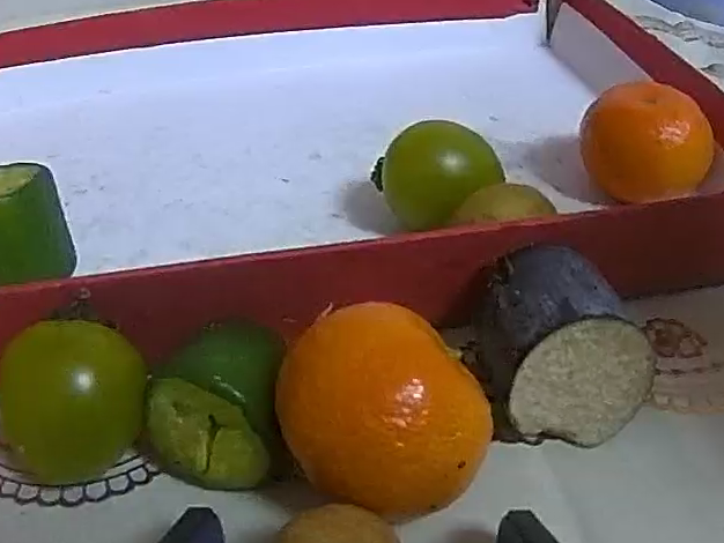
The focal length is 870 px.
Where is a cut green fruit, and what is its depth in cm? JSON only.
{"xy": [204, 440], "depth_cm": 17.7}
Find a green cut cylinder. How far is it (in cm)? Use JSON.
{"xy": [5, 215], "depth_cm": 21.4}
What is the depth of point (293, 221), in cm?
26.7
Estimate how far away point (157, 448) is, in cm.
18.1
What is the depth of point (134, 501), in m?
0.180
